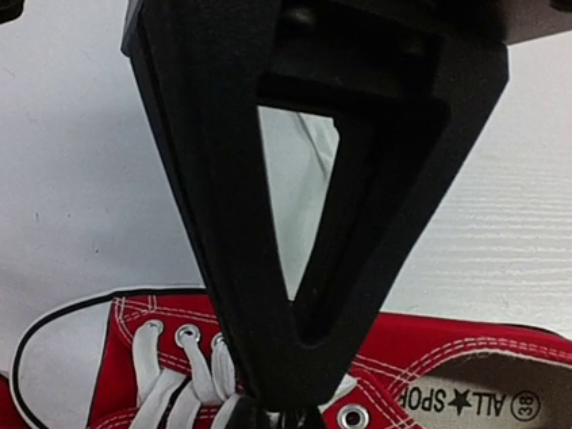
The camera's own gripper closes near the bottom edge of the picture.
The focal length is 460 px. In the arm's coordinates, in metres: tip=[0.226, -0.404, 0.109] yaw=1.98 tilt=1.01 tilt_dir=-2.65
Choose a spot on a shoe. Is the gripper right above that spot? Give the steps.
Shoe: pixel (125, 374)
Spot straight below the gripper: (282, 408)
Gap right in the picture ≈ -0.070 m
Gap up in the picture ≈ 0.014 m
Picture right, in the arm's axes = (cos(yaw), sin(yaw)) = (cos(1.98), sin(1.98)) = (-0.398, 0.917)
Picture up, in the arm's axes = (-sin(yaw), cos(yaw)) = (-0.917, -0.398)
Move = gap right · picture right + gap up · picture up = -0.070 · (-0.398, 0.917) + 0.014 · (-0.917, -0.398) = (0.015, -0.070) m
Target = tip + move = (0.226, -0.404) + (0.015, -0.070) = (0.241, -0.474) m
Length of the move = √(0.015² + (-0.070)²) = 0.072 m
Lined up (within 0.02 m)? 0.072 ≥ 0.02, so no
